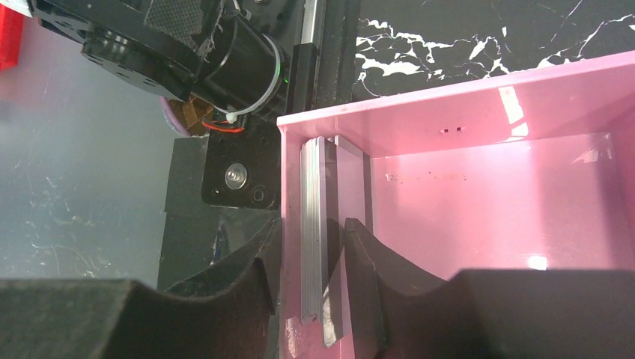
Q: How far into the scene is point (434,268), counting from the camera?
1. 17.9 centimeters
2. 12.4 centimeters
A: 1. 17.9 centimeters
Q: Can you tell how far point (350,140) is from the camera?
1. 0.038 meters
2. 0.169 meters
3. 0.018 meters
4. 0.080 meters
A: 2. 0.169 meters
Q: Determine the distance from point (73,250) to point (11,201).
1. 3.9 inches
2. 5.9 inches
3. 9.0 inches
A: 2. 5.9 inches
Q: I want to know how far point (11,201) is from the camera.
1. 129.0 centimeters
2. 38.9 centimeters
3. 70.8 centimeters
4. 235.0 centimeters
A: 2. 38.9 centimeters
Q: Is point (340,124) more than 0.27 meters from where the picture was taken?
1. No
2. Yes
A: 1. No
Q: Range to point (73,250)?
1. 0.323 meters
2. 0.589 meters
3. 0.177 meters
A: 1. 0.323 meters
